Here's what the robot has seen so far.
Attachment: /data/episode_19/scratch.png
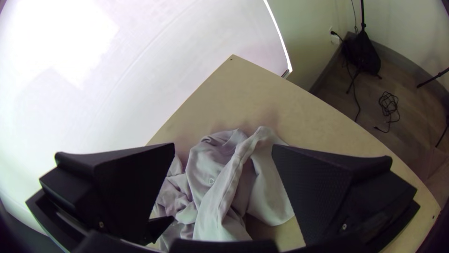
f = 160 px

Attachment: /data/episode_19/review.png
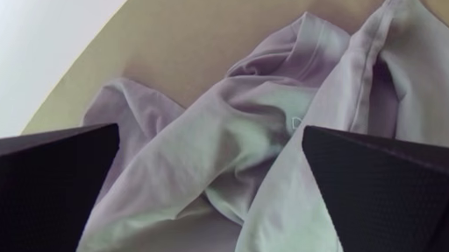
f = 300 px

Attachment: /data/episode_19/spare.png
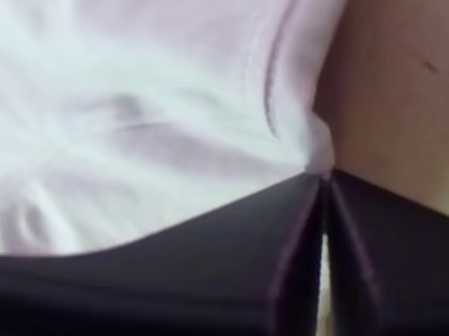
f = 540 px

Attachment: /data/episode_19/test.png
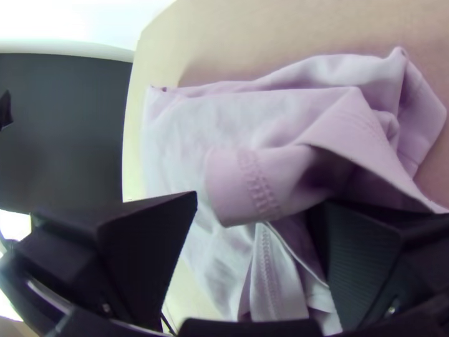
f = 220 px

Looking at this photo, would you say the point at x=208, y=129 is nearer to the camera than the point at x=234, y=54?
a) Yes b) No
a)
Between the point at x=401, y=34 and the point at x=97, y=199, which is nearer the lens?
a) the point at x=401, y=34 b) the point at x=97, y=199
a)
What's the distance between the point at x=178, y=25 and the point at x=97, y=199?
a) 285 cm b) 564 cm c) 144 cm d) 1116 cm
c)
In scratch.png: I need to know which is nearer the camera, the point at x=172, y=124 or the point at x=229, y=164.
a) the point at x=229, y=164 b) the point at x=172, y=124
a)
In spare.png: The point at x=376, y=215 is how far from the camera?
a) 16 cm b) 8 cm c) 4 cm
b)
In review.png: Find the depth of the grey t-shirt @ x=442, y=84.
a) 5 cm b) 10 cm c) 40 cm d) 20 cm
d)
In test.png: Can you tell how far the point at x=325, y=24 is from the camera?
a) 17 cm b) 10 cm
b)
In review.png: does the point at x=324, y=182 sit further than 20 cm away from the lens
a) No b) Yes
a)
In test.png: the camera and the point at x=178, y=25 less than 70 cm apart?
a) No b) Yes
b)
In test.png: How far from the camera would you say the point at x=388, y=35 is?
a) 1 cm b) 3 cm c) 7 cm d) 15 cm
c)
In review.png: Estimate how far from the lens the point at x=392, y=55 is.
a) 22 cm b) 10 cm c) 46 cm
a)
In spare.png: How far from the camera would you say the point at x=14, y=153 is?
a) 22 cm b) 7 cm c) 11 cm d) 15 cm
a)
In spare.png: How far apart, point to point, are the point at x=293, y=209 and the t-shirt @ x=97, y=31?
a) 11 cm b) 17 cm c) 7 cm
a)
